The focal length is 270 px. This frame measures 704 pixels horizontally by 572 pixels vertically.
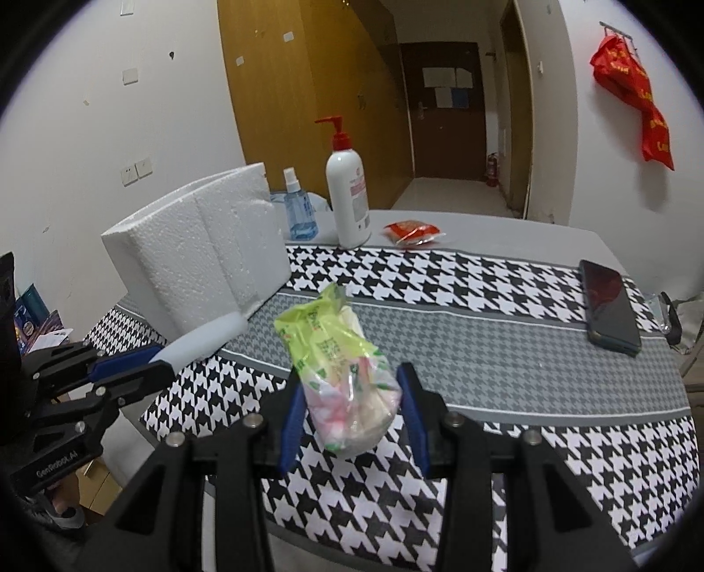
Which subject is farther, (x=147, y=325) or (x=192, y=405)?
(x=147, y=325)

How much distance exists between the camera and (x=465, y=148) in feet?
9.897

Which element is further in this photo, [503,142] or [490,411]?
[503,142]

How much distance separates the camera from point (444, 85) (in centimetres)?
253.9

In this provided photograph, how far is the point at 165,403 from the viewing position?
216mm

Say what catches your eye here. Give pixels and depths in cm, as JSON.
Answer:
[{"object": "green snack bag", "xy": [339, 352], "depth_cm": 11.3}]

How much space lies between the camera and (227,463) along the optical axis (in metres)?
0.057

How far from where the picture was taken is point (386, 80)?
6.821 ft

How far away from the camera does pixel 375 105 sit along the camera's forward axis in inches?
74.51

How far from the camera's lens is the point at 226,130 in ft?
4.191

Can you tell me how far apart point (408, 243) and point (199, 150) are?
1.418 m

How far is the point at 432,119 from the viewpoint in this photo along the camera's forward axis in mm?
2924

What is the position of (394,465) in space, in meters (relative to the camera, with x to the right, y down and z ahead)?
(0.028, 0.113, 0.156)

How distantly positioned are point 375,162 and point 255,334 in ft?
7.137

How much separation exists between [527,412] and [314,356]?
0.566ft

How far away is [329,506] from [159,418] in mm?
190

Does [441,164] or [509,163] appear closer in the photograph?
[509,163]

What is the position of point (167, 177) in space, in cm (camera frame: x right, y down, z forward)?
(-93.0, -61.4, 101.5)
